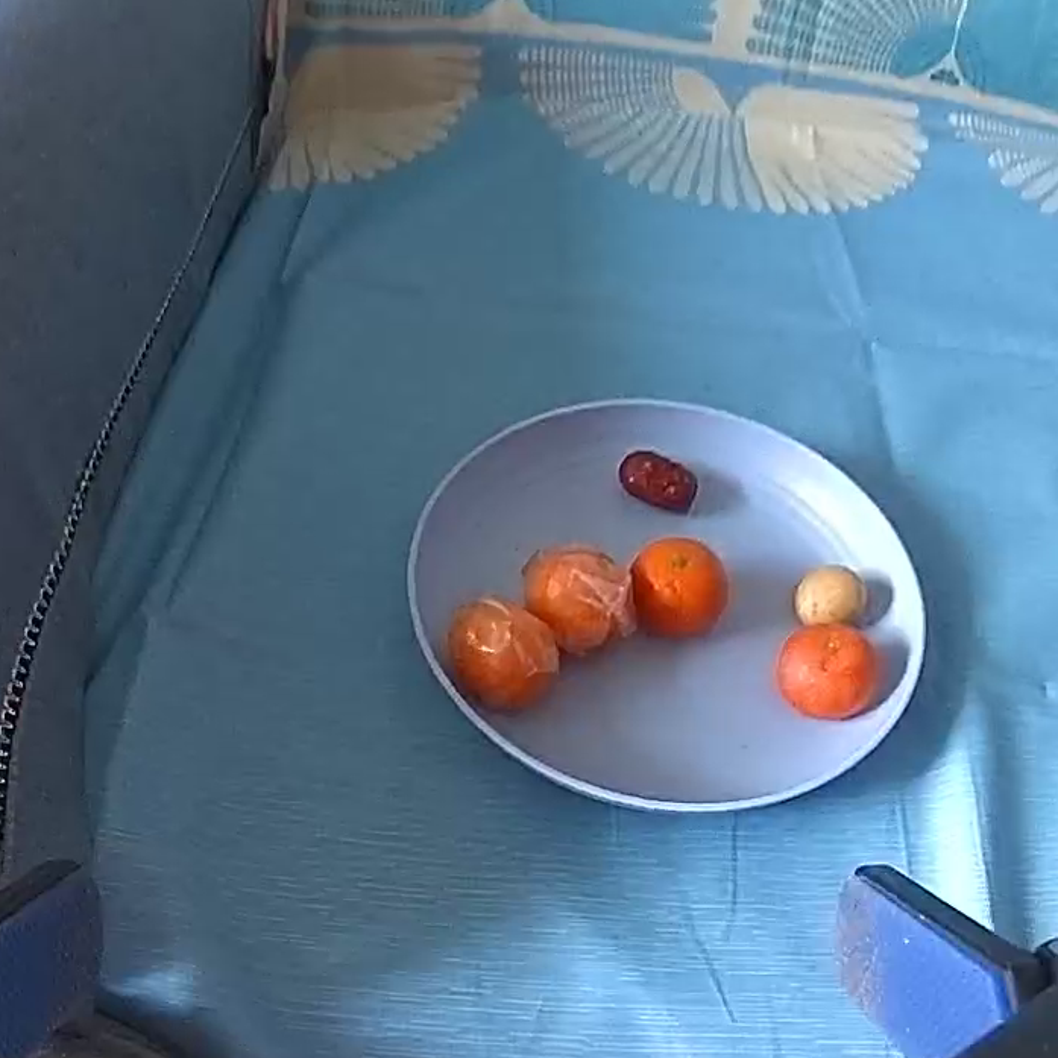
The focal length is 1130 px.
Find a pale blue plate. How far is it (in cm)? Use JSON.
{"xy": [673, 727], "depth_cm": 39.2}
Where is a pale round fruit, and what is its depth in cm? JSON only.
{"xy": [832, 597], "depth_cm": 40.9}
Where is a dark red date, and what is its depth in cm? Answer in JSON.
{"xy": [647, 474], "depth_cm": 45.1}
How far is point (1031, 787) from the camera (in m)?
0.378
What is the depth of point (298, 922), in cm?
34.5
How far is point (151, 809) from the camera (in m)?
0.356
